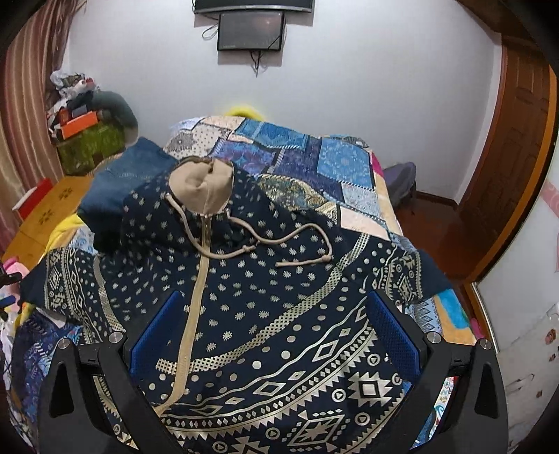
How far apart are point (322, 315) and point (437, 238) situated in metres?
1.59

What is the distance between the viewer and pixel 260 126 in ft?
2.46

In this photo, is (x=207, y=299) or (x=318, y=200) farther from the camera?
(x=318, y=200)

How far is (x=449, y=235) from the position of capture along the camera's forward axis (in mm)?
1317

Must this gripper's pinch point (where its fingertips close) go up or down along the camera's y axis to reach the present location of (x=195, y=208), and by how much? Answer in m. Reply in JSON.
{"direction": "up", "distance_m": 0.072}

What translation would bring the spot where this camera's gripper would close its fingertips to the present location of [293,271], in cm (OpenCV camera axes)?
(2.8, 1.9, 16.7)

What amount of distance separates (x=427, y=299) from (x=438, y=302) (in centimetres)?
3.0

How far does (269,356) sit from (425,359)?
146mm

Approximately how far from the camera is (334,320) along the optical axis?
197mm

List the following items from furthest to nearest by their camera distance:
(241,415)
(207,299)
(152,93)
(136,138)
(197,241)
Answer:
(136,138), (152,93), (197,241), (207,299), (241,415)

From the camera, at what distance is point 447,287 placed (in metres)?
0.29

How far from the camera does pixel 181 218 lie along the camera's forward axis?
0.991 feet

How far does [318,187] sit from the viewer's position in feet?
1.64

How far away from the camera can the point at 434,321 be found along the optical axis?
227 mm

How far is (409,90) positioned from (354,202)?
4.257 feet

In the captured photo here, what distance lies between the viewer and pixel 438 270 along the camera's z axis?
31.6 centimetres

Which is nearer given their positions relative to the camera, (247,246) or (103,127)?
(247,246)

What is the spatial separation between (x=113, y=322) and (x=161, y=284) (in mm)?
98

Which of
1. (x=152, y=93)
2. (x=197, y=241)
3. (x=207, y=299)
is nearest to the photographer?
(x=207, y=299)

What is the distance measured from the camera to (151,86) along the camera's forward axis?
3.672ft

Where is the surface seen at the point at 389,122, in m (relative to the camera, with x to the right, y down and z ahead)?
(0.850, -0.793, 1.268)

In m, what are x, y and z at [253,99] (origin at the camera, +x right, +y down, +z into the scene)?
(-0.128, -0.881, 1.244)

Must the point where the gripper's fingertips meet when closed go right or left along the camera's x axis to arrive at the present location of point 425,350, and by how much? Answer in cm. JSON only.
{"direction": "right", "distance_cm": 5.6}

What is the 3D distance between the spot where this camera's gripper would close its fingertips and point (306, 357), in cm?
9.0

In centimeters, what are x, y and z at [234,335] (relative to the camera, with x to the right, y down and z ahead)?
(-4.2, 11.2, 21.2)

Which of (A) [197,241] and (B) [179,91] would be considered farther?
(B) [179,91]

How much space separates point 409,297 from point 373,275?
2.43 inches
